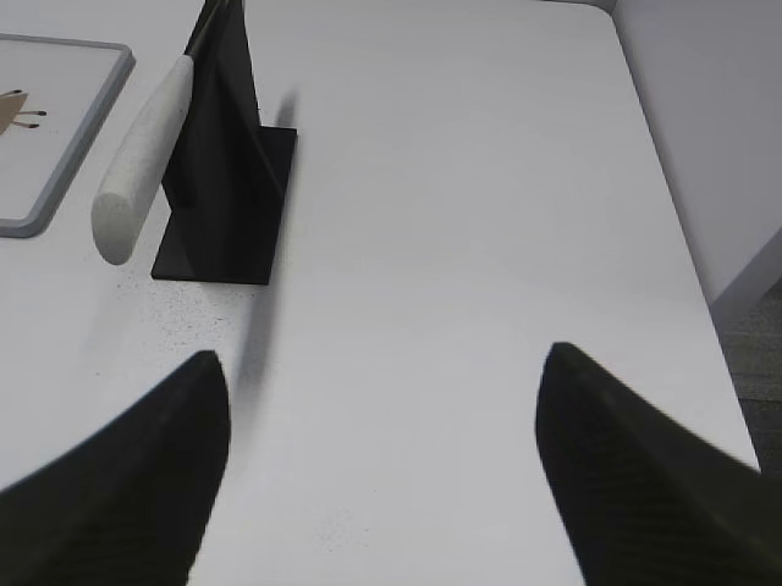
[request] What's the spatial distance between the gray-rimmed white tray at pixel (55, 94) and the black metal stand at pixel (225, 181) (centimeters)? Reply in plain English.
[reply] The segment joining the gray-rimmed white tray at pixel (55, 94) and the black metal stand at pixel (225, 181) has a length of 22.6 cm.
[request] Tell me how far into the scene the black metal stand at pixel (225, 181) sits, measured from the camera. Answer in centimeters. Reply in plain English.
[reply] The distance between the lens and the black metal stand at pixel (225, 181) is 39.4 cm.
